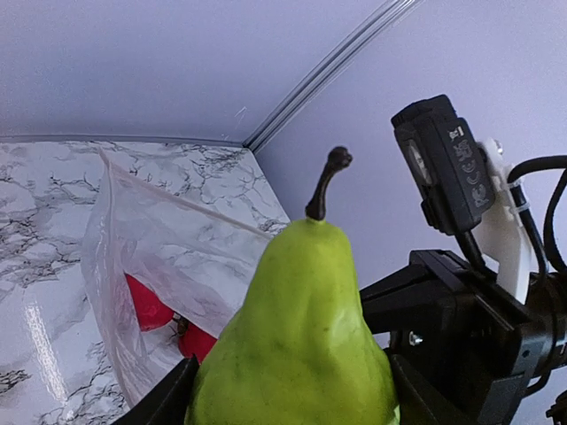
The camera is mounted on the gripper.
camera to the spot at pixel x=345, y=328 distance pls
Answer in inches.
Depth: 2.8 in.
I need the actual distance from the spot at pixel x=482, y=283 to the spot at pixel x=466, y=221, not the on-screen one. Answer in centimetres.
Just about 3.4 cm.
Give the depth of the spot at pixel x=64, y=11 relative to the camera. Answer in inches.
9.0 in, roughly.
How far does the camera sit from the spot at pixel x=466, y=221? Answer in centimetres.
9.9 cm from the camera.
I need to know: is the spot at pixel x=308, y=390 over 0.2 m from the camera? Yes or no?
No
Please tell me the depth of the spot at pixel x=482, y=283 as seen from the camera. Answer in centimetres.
About 11.0 cm.
